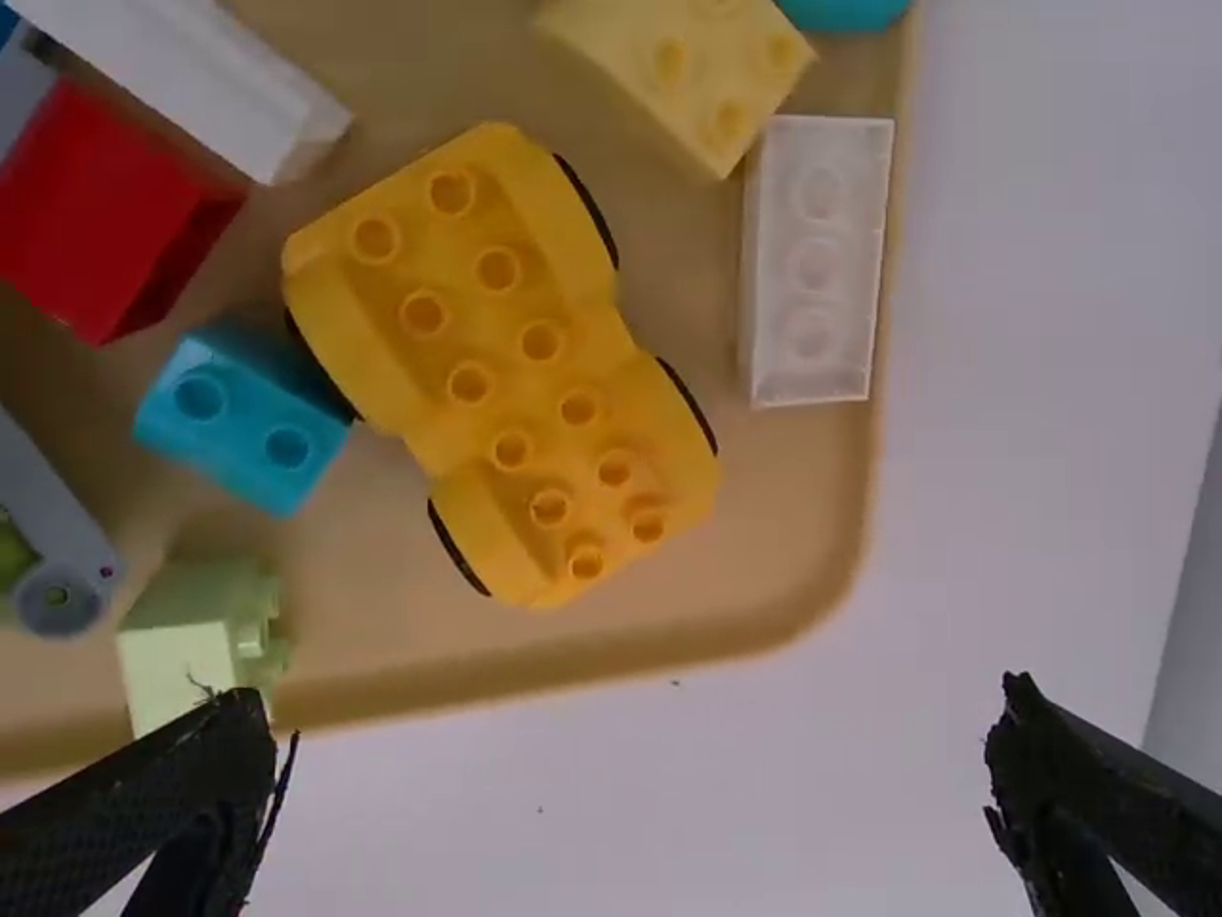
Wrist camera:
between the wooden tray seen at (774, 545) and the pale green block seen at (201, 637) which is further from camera wooden tray
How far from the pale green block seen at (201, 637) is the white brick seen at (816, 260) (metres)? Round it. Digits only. 0.15
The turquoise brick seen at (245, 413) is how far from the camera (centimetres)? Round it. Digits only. 13
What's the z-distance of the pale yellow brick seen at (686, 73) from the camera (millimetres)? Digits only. 144
